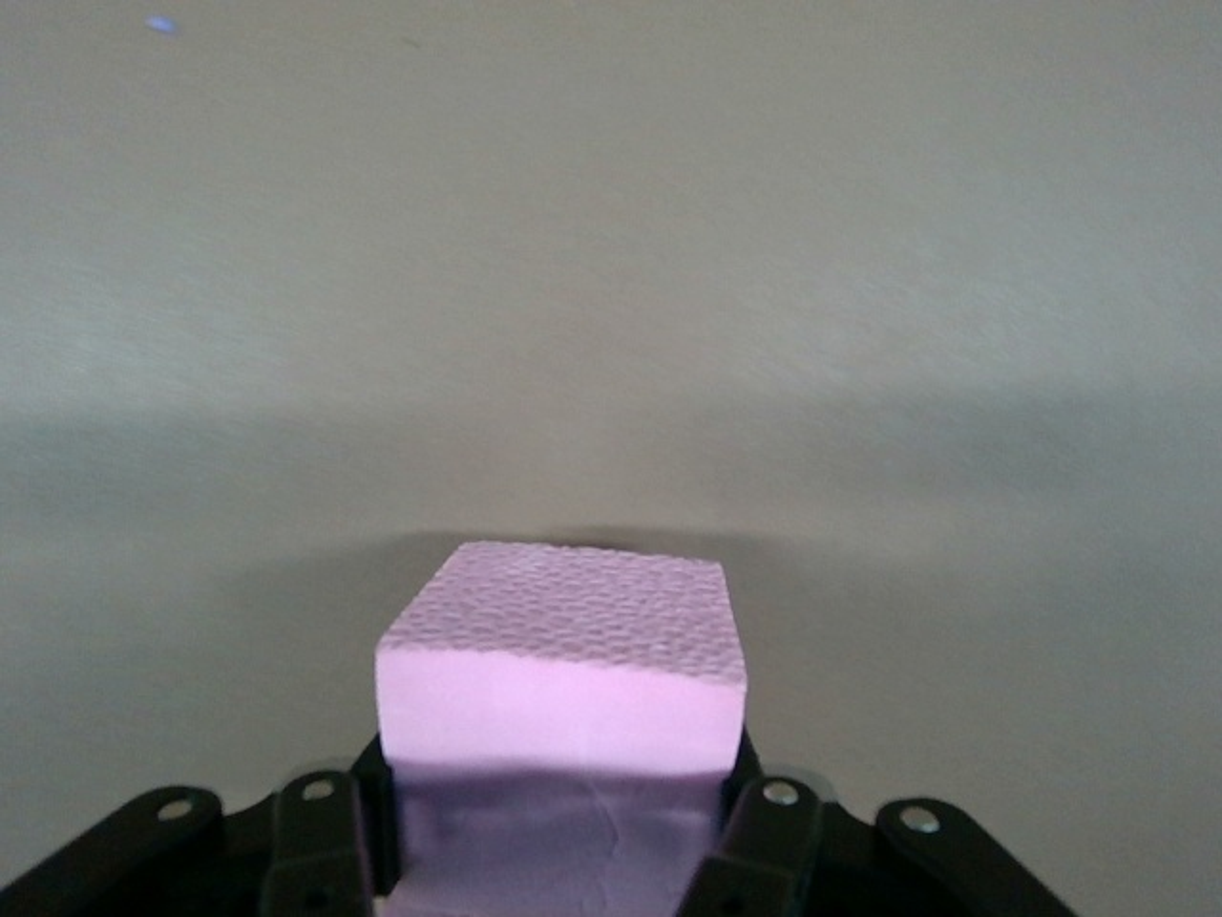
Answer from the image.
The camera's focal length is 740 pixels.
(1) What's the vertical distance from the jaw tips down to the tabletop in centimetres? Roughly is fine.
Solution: Approximately 5 centimeters.
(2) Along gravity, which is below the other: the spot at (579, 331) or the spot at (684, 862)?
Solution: The spot at (579, 331).
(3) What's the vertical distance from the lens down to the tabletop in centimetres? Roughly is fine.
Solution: Approximately 21 centimeters.
